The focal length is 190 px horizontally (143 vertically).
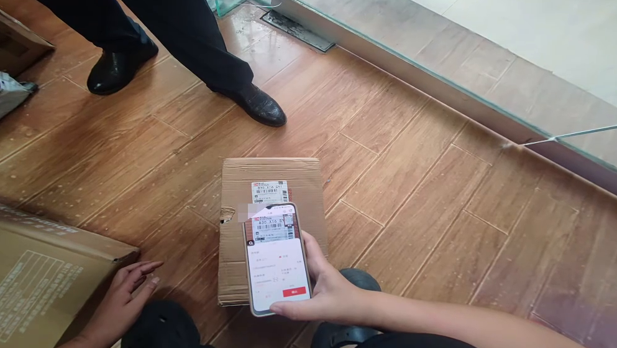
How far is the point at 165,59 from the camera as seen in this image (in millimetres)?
483

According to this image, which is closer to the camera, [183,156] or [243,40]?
[183,156]

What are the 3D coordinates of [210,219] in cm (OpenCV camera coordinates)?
(-24.7, 15.3, 47.3)

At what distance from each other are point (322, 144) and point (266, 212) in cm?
37.1

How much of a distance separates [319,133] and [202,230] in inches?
18.32

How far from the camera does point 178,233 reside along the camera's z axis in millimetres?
450

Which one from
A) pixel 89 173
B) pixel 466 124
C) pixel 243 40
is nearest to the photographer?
pixel 89 173

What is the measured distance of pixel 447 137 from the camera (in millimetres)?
691

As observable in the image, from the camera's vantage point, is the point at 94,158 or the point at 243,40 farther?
the point at 243,40

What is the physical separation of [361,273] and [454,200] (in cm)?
39.8

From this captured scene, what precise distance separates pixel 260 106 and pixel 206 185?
12.47 inches

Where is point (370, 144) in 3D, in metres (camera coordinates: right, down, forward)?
(0.178, -0.118, 0.610)

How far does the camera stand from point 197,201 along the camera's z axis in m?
0.472

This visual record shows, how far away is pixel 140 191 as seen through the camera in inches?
17.25

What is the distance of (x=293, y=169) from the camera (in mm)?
434

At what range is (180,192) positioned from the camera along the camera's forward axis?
0.465 m

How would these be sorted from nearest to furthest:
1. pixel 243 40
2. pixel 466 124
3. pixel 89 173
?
pixel 89 173 → pixel 243 40 → pixel 466 124

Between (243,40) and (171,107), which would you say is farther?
(243,40)

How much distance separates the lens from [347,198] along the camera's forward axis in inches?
22.51

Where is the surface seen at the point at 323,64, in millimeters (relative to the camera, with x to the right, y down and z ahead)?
(50, -471, 605)

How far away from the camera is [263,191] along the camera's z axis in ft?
1.348

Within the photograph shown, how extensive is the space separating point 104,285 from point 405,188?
749 millimetres

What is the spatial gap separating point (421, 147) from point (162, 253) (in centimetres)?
80.3
